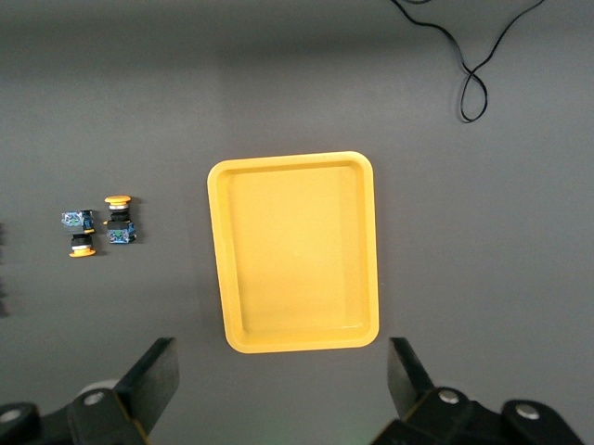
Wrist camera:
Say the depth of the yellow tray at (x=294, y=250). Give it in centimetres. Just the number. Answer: 62.3
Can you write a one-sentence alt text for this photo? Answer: A robot's dark gripper fingers reach in over a grey surface holding an empty yellow tray, two small gadgets and a black cable.
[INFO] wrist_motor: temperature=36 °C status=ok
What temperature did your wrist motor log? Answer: My wrist motor logged a temperature of 36 °C.
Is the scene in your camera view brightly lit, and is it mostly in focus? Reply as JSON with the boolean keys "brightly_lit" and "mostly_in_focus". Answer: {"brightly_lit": false, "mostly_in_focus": true}
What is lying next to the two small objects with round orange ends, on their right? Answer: A shallow yellow tray is lying to the right of them.
